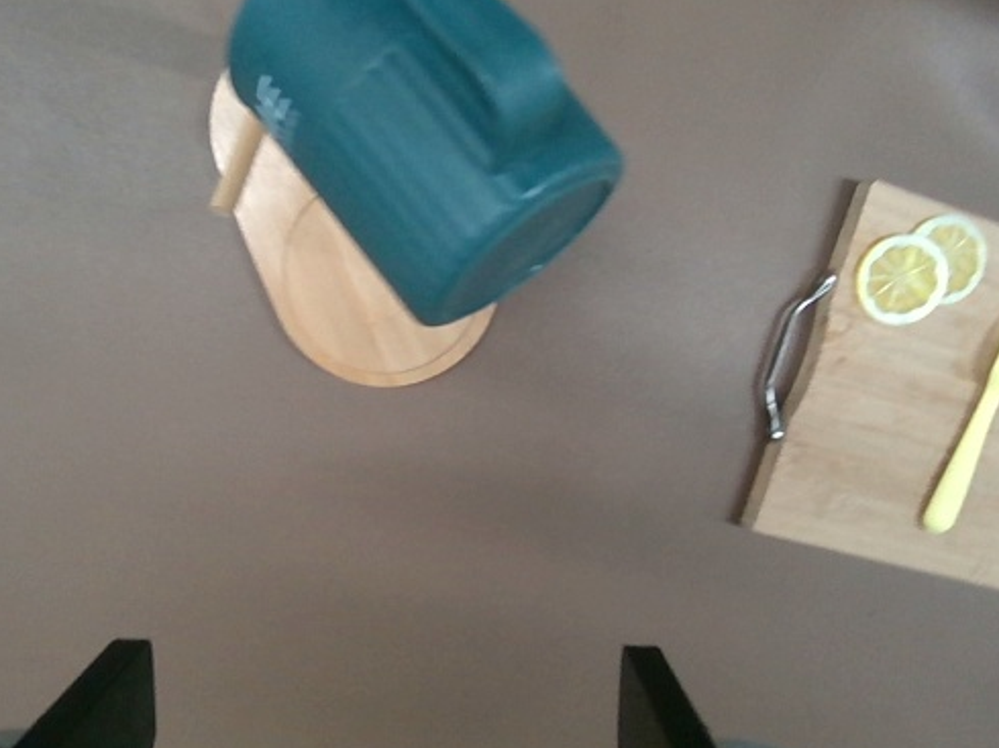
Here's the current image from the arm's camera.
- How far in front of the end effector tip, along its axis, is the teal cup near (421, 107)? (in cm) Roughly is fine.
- 4cm
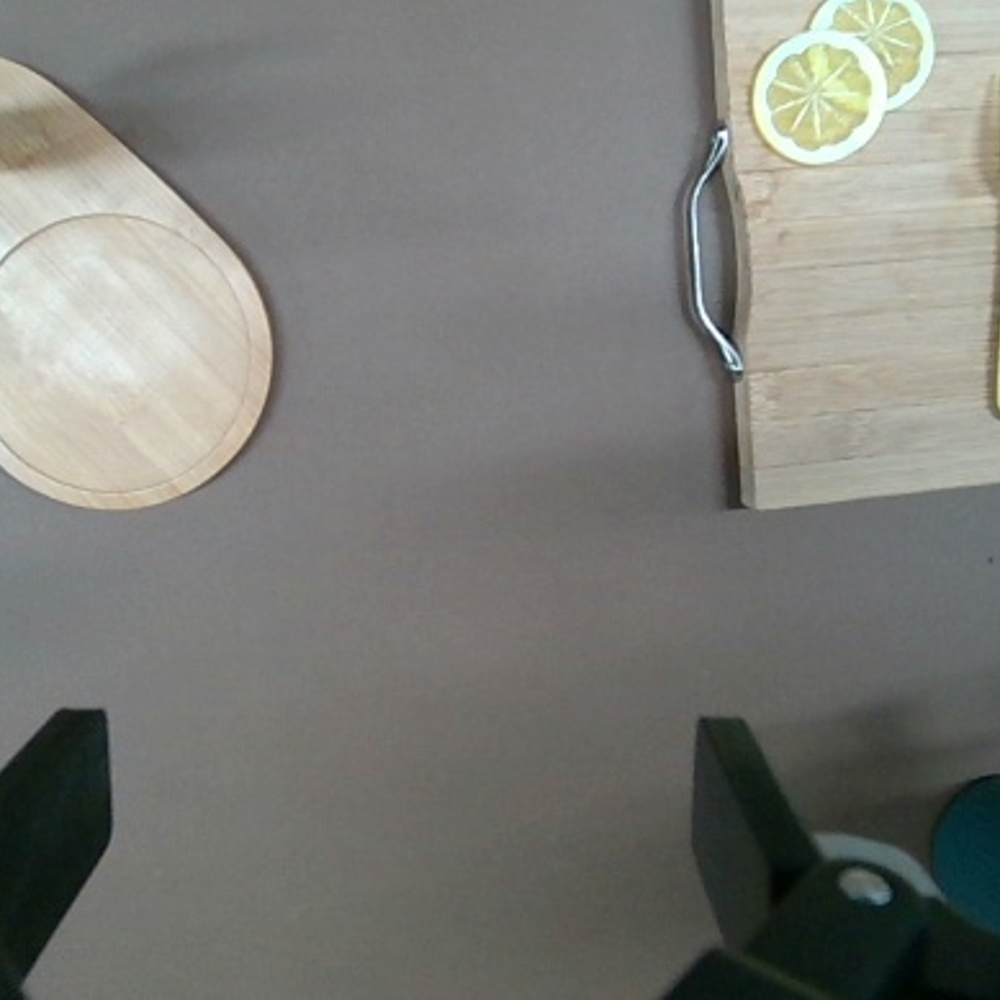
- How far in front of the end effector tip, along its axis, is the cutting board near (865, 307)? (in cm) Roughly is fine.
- 30cm
